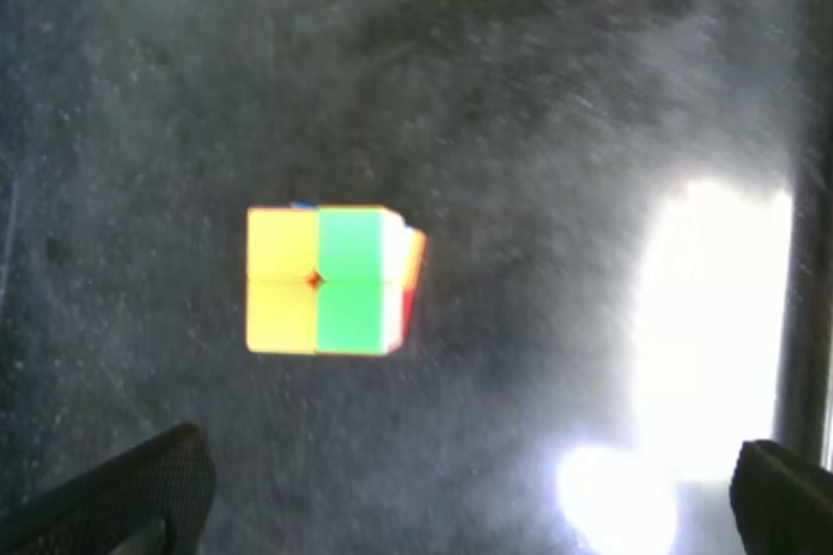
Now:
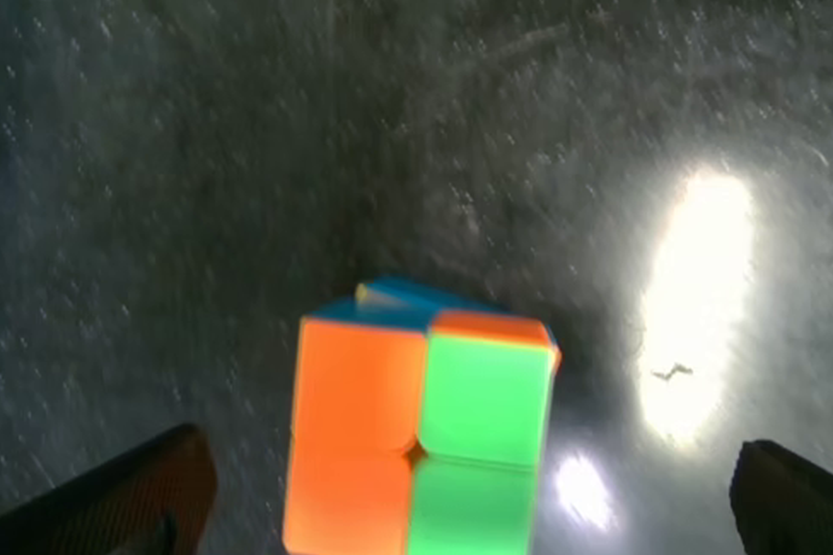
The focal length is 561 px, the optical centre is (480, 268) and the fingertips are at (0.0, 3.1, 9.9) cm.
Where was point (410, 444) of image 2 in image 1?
[312, 274]
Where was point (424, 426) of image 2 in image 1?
[319, 262]
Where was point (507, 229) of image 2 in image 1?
[391, 172]
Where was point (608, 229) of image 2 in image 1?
[455, 165]
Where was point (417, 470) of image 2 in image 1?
[318, 290]
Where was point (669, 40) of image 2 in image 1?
[480, 42]
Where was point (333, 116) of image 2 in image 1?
[277, 114]
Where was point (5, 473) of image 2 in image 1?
[81, 371]
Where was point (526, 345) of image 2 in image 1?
[370, 209]
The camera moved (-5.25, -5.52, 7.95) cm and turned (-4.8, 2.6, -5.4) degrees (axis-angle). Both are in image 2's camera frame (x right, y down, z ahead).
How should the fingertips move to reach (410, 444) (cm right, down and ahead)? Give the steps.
Match in image 1: (312, 274)
Lens distortion: small
Without the rotation = (312, 274) rotated by (4.8, -2.6, 5.4) degrees = (286, 209)
Parallax in y = 209 - 444 = -235 px
Pixels from centre = 209 - 268 = -59 px
Depth = (focal length * move down - pixels from centre * move ahead) / parallax = (561 * (-5.52) - (-59) * 7.95) / (-235) = (-3096.72 - (-469.05)) / (-235) = -2627.67 / (-235) = 11.2 cm
Right of the camera = (x - centre x) * depth / focal length = (410 - 480) * 11.2 / 561 = -1.4 cm
Down from the camera = (y - centre y) * depth / focal length = (444 - 268) * 11.2 / 561 = 3.5 cm
From the fingertips = (right, down, depth) - fingertips = (-1.4, 3.5, 11.2) - (0.0, 3.1, 9.9) = (-1.4, 0.4, 1.3) cm
Between the fingers? maybe
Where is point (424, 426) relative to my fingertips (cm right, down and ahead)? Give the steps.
Match in image 1: (319, 262)
Lens distortion: small
Without the rotation = (319, 262) rotated by (4.8, -2.6, 5.4) degrees = (294, 198)
Parallax in y = 198 - 426 = -228 px
Pixels from centre = 198 - 268 = -70 px
Depth = (focal length * move down - pixels from centre * move ahead) / parallax = (561 * (-5.52) - (-70) * 7.95) / (-228) = (-3096.72 - (-556.5)) / (-228) = -2540.22 / (-228) = 11.1 cm
Right of the camera = (x - centre x) * depth / focal length = (424 - 480) * 11.1 / 561 = -1.1 cm
Down from the camera = (y - centre y) * depth / focal length = (426 - 268) * 11.1 / 561 = 3.1 cm
From the fingertips = (right, down, depth) - fingertips = (-1.1, 3.1, 11.1) - (0.0, 3.1, 9.9) = (-1.1, 0.0, 1.2) cm
Between the fingers? maybe
